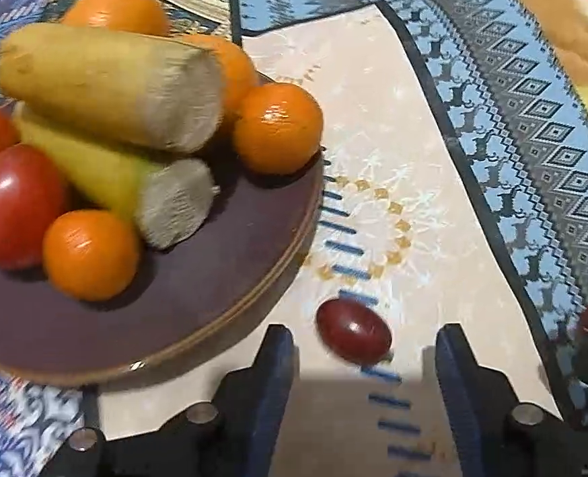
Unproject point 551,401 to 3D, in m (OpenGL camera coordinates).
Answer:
(0.096, -0.064, -0.127)

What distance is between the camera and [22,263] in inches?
5.09

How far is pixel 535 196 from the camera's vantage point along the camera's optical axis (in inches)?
6.61

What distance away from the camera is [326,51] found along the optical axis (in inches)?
8.45

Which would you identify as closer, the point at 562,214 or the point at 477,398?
the point at 477,398

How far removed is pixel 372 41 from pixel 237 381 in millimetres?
194

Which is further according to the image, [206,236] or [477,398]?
[206,236]

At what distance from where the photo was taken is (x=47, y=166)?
133mm

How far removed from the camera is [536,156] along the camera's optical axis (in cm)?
17.4

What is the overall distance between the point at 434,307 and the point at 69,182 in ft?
0.50

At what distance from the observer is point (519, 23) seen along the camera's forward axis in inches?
7.64

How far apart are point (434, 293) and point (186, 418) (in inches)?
4.25

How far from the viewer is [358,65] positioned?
207mm

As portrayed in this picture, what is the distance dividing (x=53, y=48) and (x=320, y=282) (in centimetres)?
13.6

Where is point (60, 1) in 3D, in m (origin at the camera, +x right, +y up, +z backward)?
(-0.193, 0.178, -0.247)

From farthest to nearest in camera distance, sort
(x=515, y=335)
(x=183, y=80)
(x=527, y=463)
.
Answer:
(x=515, y=335) > (x=183, y=80) > (x=527, y=463)

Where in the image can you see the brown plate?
(30, 328)

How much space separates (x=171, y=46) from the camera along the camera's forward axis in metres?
0.12
